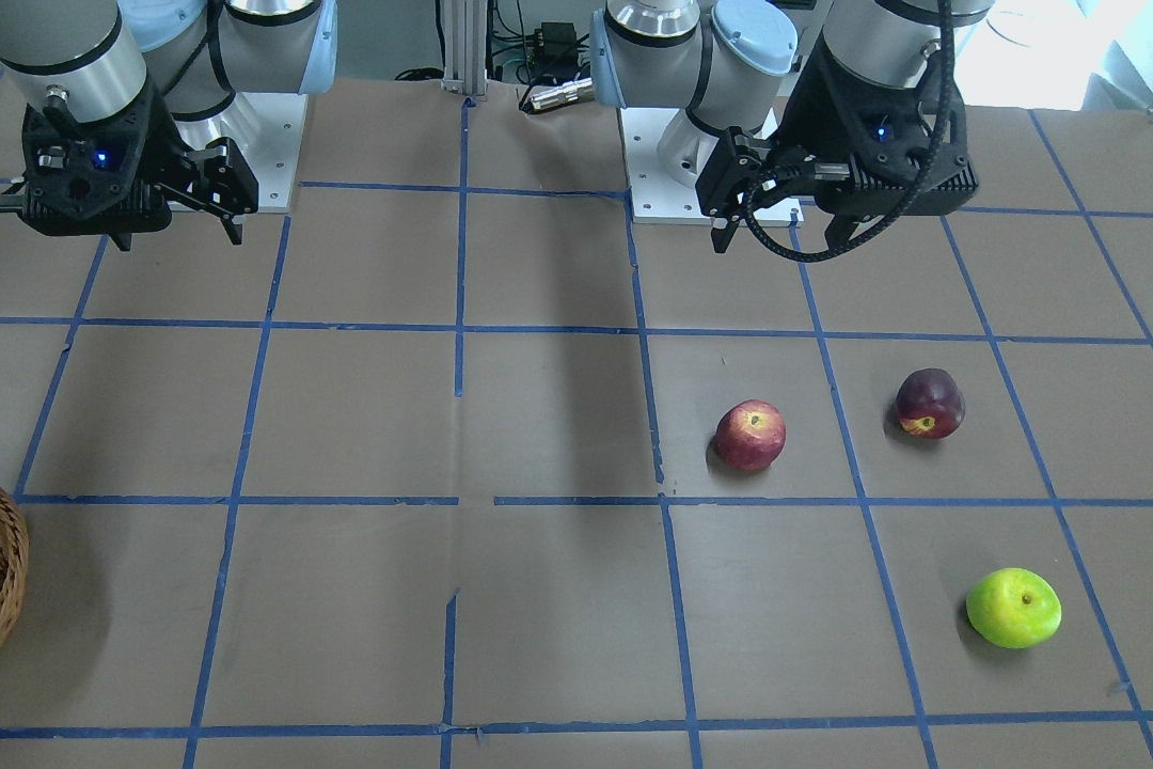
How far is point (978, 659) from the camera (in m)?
0.795
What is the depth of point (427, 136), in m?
1.148
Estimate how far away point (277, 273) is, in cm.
99.7
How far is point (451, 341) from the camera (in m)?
0.959
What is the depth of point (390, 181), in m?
1.092
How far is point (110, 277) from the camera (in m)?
0.987
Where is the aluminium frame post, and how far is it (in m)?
(464, 21), 1.088 m
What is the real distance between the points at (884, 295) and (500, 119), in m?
0.625
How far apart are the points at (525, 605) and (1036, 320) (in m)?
0.807
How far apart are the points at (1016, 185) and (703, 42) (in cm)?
59.6
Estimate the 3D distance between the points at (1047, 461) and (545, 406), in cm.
62.0
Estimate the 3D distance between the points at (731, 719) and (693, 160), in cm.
74.5
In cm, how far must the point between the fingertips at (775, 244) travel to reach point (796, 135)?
12.2
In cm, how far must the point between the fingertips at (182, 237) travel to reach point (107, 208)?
18.0
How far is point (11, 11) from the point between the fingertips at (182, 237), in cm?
25.3
